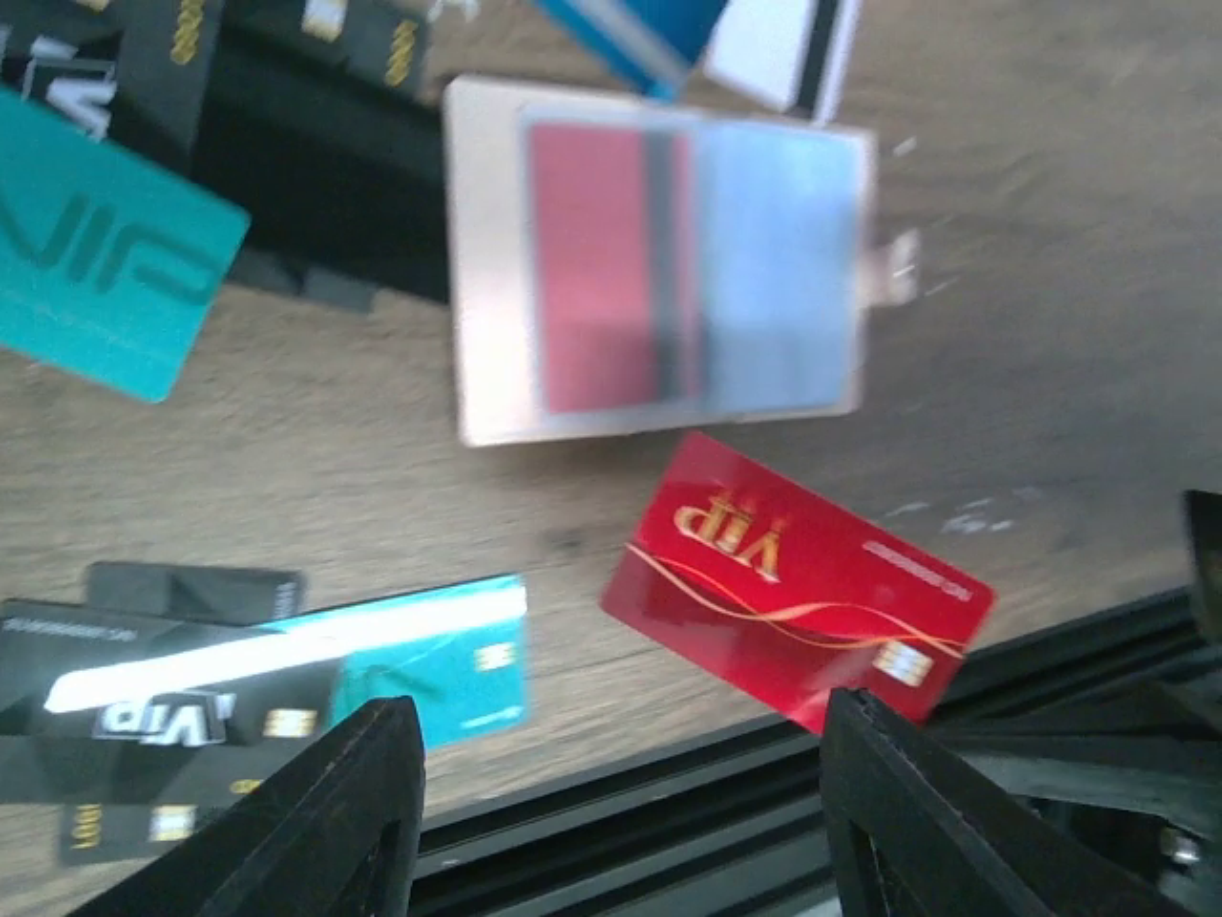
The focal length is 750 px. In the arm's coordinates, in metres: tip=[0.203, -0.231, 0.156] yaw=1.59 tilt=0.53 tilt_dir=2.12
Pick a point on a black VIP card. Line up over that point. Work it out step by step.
Black VIP card: at (231, 597)
Where the gripper would land: (400, 506)
Gap right in the picture ≈ -0.048 m
Gap up in the picture ≈ -0.021 m
Picture right, in the arm's axes = (cos(yaw), sin(yaw)) = (cos(1.59), sin(1.59)) = (-0.019, 1.000)
Picture up, in the arm's axes = (-sin(yaw), cos(yaw)) = (-1.000, -0.019)
Move = gap right × picture right + gap up × picture up = -0.048 × (-0.019, 1.000) + (-0.021) × (-1.000, -0.019) = (0.022, -0.048) m
Target = tip + move = (0.203, -0.231) + (0.022, -0.048) = (0.225, -0.279) m
Distance to move = √(0.022² + (-0.048)²) = 0.053 m
Lined up before the move (within 0.02 m)? 0.053 ≥ 0.02, so no
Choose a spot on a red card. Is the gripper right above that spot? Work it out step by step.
Red card: at (749, 574)
Where the gripper would land: (400, 506)
Gap right in the picture ≈ 0.069 m
Gap up in the picture ≈ -0.008 m
Picture right, in the arm's axes = (cos(yaw), sin(yaw)) = (cos(1.59), sin(1.59)) = (-0.019, 1.000)
Picture up, in the arm's axes = (-sin(yaw), cos(yaw)) = (-1.000, -0.019)
Move = gap right × picture right + gap up × picture up = 0.069 × (-0.019, 1.000) + (-0.008) × (-1.000, -0.019) = (0.007, 0.069) m
Target = tip + move = (0.203, -0.231) + (0.007, 0.069) = (0.210, -0.162) m
Distance to move = √(0.007² + 0.069²) = 0.069 m
Lined up (within 0.02 m)? 0.069 ≥ 0.02, so no
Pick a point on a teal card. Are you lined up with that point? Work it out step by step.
Teal card: at (117, 249)
Where the gripper would land: (400, 506)
Gap right in the picture ≈ -0.065 m
Gap up in the picture ≈ 0.073 m
Picture right, in the arm's axes = (cos(yaw), sin(yaw)) = (cos(1.59), sin(1.59)) = (-0.019, 1.000)
Picture up, in the arm's axes = (-sin(yaw), cos(yaw)) = (-1.000, -0.019)
Move = gap right × picture right + gap up × picture up = -0.065 × (-0.019, 1.000) + 0.073 × (-1.000, -0.019) = (-0.072, -0.066) m
Target = tip + move = (0.203, -0.231) + (-0.072, -0.066) = (0.131, -0.297) m
Distance to move = √((-0.072)² + (-0.066)²) = 0.098 m
Lined up (within 0.02 m)? 0.098 ≥ 0.02, so no
